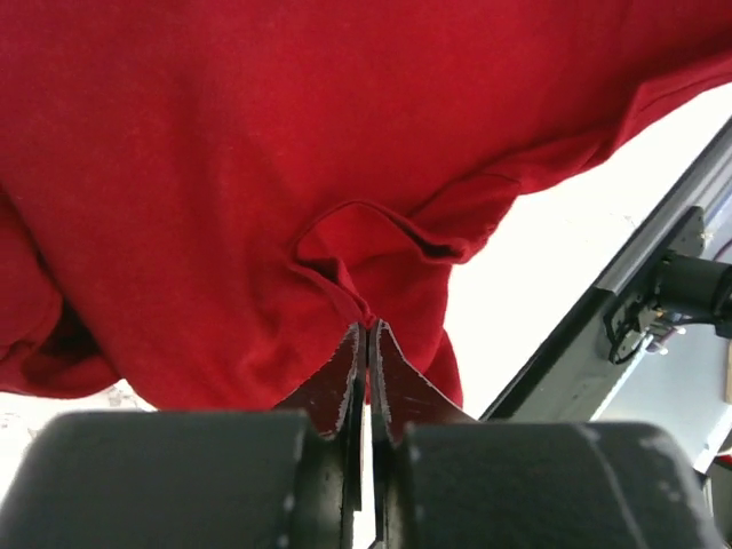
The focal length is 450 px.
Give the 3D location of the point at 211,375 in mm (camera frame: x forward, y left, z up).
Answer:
(217, 78, -48)

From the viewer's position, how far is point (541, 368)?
0.413 metres

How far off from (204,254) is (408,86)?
0.472 feet

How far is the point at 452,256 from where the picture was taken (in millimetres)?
278

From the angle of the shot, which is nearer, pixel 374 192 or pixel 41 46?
pixel 41 46

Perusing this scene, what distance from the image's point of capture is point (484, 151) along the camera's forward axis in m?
0.299

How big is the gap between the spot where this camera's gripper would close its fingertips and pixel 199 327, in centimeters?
10.2

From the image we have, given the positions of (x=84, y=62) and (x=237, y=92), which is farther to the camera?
(x=237, y=92)

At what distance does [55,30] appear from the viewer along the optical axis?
0.159 metres

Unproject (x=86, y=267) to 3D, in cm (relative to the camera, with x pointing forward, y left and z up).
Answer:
(18.1, 11.6, 0.4)

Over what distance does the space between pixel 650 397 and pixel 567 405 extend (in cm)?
21.5

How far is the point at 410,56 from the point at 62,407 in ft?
0.791

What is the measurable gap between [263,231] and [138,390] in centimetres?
9.2

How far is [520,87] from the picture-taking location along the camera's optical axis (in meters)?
0.298

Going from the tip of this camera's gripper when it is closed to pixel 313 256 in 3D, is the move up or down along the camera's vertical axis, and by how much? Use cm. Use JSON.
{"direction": "up", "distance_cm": 2.9}

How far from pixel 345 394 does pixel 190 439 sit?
0.057 metres

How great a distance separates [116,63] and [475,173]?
8.36 inches

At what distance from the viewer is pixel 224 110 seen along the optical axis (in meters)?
0.194

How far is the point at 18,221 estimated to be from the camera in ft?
0.559

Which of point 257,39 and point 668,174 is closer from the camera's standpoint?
point 257,39

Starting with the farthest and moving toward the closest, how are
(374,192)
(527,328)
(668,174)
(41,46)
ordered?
1. (668,174)
2. (527,328)
3. (374,192)
4. (41,46)

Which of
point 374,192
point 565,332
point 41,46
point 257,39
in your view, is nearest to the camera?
point 41,46

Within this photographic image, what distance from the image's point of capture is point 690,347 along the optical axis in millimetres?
624

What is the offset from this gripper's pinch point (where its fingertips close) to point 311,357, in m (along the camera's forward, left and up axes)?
(0.101, 0.032, -0.026)

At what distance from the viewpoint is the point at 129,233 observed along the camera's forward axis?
18.8cm

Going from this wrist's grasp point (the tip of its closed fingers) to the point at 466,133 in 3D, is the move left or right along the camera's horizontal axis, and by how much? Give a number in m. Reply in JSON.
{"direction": "right", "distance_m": 0.061}

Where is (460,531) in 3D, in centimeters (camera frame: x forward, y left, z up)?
(2.9, -0.6, -1.7)
